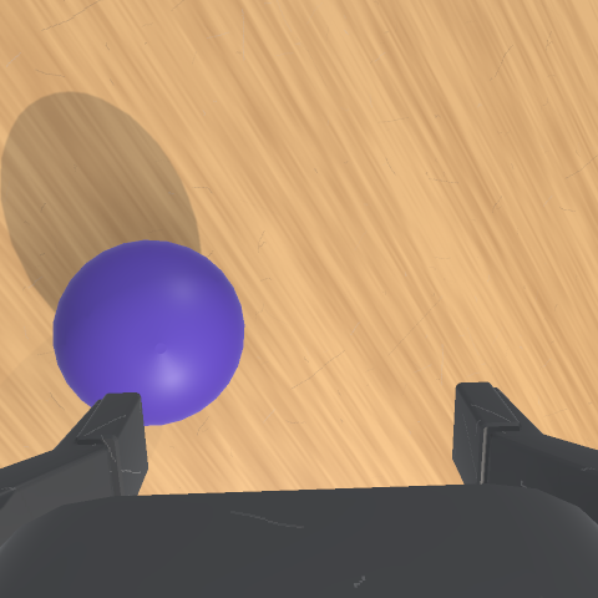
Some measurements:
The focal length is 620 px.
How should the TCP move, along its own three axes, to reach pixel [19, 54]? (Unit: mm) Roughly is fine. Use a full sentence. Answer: My fingers reach pixel [19, 54] once I move 103mm to the left, 83mm up and 138mm forward.
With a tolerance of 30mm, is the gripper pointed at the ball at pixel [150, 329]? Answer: no
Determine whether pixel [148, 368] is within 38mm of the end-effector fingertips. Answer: no
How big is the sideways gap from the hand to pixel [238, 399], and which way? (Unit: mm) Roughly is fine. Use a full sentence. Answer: To line the gripper up with pixel [238, 399], it needs to move 26mm to the left.
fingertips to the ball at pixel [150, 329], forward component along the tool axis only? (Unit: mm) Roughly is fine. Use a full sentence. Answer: Moving straight along its axis, the tool tip reaches the level of the ball at pixel [150, 329] after 70mm.
